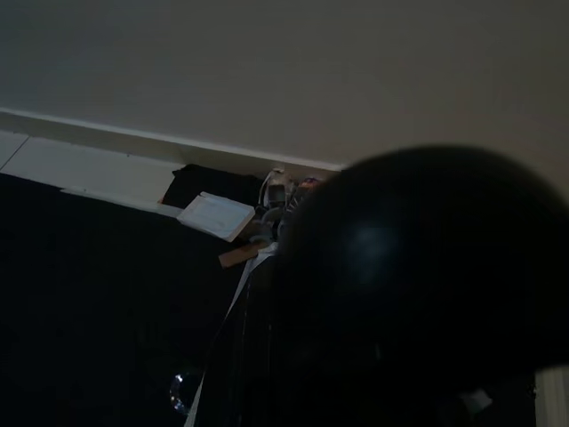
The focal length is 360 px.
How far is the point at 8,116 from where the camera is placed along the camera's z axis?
915mm

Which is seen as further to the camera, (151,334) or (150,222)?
(150,222)

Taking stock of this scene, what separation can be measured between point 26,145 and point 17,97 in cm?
14.1

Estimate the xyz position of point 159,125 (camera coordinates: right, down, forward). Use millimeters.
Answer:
(-282, -188, 783)

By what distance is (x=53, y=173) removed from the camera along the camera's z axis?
882mm

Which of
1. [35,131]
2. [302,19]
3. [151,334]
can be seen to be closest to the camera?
[302,19]

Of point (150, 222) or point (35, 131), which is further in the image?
point (35, 131)

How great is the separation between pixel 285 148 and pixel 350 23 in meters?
0.281

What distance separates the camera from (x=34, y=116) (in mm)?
884

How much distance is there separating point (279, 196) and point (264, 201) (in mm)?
35

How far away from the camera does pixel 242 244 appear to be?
2.375 feet

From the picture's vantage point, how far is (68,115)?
2.782ft

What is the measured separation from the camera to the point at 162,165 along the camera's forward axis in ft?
2.812

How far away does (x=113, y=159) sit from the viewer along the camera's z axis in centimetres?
88.5

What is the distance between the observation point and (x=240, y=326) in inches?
2.86

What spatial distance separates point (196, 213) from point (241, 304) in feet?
2.299

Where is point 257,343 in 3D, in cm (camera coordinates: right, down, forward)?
(-0.6, 2.5, 6.9)

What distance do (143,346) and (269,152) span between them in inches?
17.43

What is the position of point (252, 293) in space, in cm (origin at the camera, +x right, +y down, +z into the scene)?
(-0.8, 1.9, 8.2)

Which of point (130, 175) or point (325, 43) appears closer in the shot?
point (325, 43)

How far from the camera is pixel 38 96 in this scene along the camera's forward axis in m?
0.824

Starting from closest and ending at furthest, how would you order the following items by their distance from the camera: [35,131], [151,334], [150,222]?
[151,334] < [150,222] < [35,131]

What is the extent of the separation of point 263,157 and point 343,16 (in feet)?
1.087
